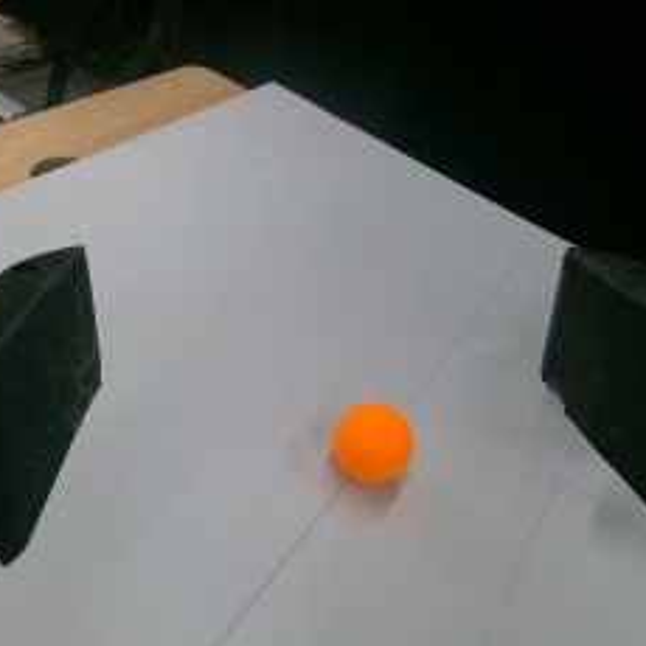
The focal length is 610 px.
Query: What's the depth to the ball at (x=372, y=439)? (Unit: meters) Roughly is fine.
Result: 0.29 m
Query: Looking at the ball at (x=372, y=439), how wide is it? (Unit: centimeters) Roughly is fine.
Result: 4 cm
